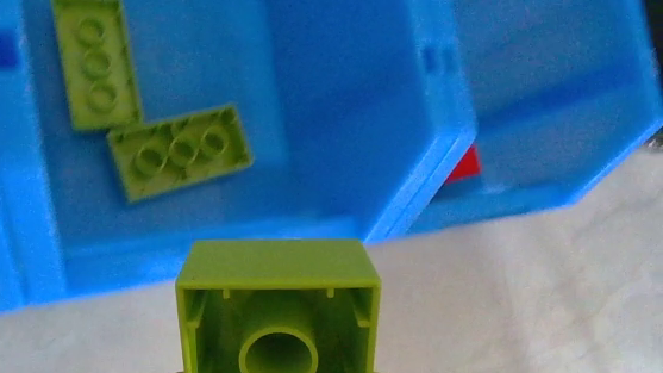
the long green lego at (277, 314) vs the smaller green lego at (167, 155) closest: the long green lego
longest extent of the smaller green lego at (167, 155): 64 millimeters
the smaller green lego at (167, 155) grip opening: 32 millimeters
